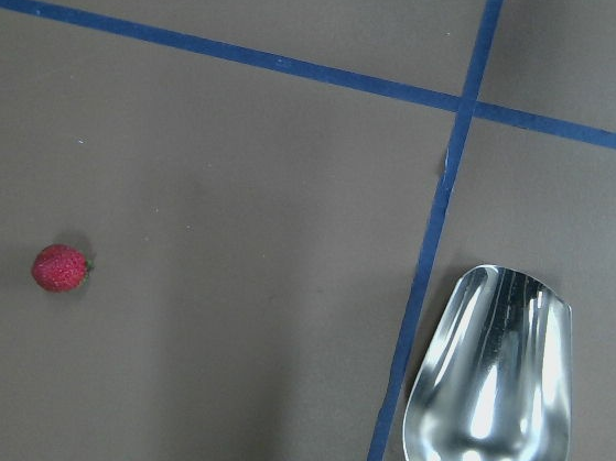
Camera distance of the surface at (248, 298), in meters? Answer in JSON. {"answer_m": 0.339}
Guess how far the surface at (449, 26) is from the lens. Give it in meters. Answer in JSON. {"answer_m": 0.321}
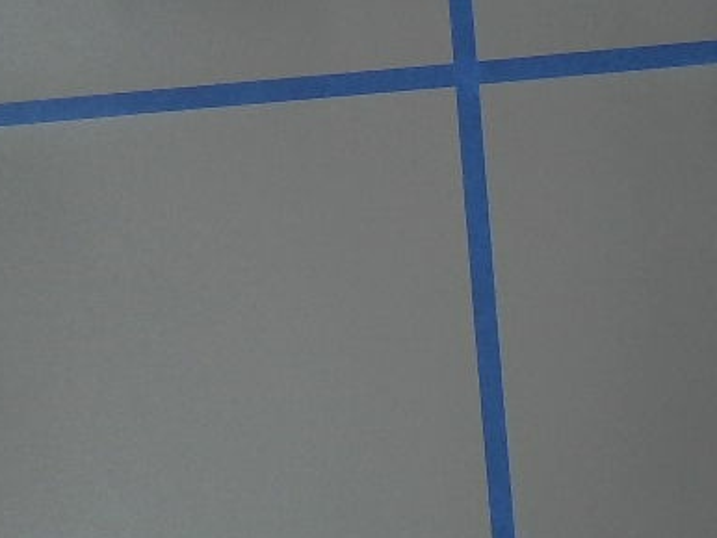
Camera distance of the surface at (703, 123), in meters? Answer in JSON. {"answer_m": 0.352}
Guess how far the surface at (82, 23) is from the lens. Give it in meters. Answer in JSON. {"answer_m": 0.381}
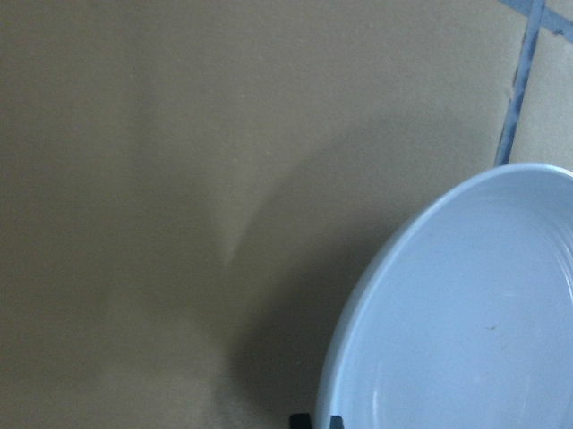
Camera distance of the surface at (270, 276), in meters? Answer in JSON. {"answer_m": 0.170}
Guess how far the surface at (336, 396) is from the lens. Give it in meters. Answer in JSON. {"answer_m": 0.167}
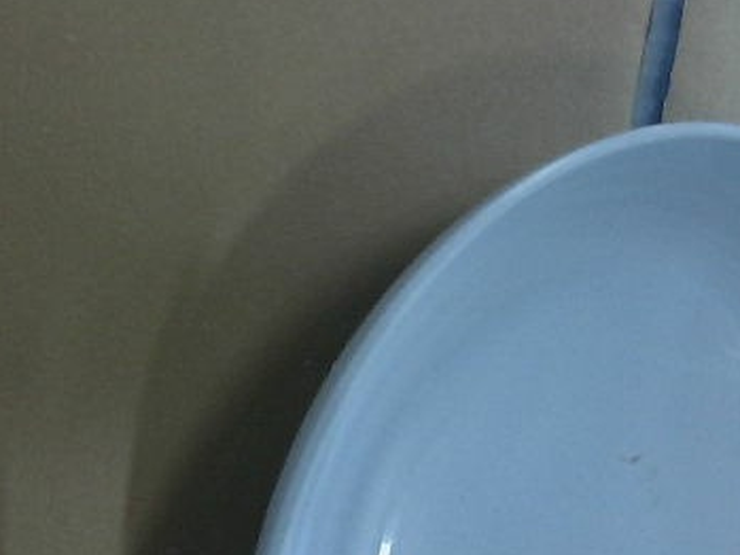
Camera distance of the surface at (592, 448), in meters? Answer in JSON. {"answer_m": 0.227}
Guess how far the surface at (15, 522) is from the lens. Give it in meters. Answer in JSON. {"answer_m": 0.165}
